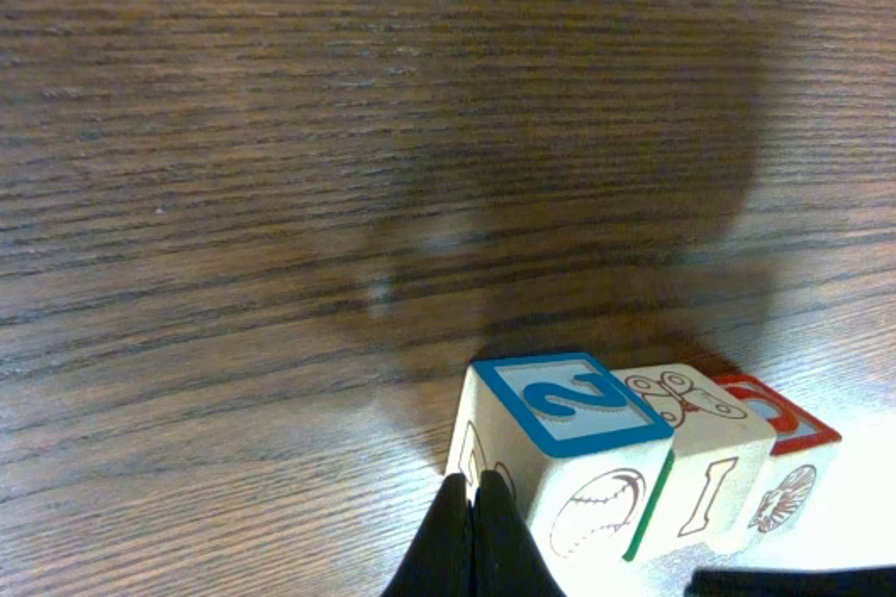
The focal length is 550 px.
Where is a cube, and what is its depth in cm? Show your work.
Location: (554, 424)
Endpoints: (468, 371), (640, 520)
Size in pixels = sqrt((640 - 468)**2 + (520 - 371)**2) = 228 px
Actual size ~ 4.3 cm
Distance = focal length * actual size / size in pixels = 550 * 4.3 / 228 = 10.4 cm
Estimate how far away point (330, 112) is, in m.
0.079
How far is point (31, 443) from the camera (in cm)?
8.1
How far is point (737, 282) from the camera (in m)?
0.136
